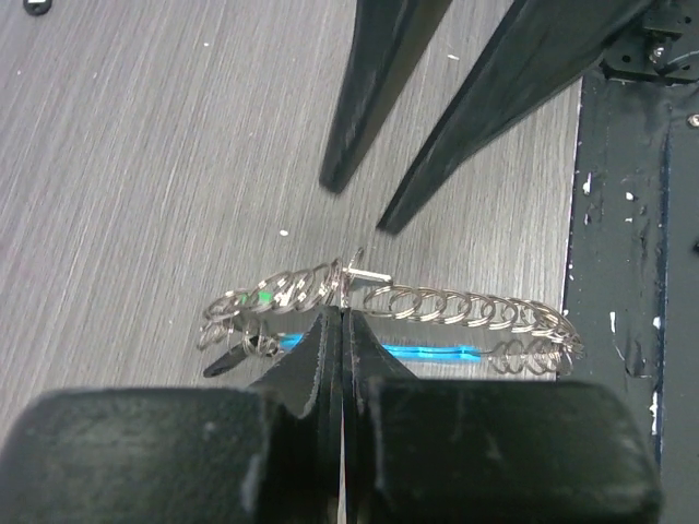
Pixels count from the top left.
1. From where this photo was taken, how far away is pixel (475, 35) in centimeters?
33.0
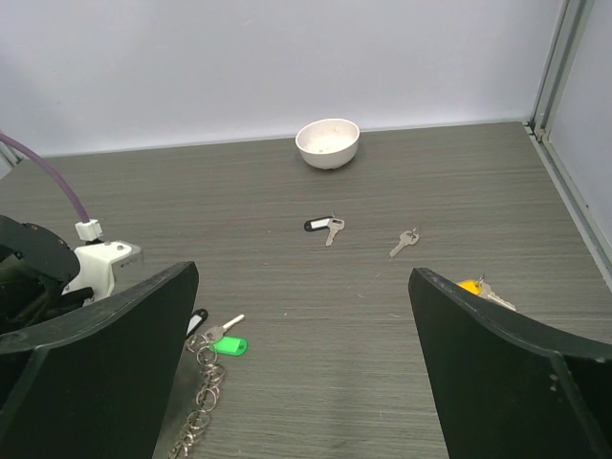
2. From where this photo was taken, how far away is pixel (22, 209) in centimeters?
72.2
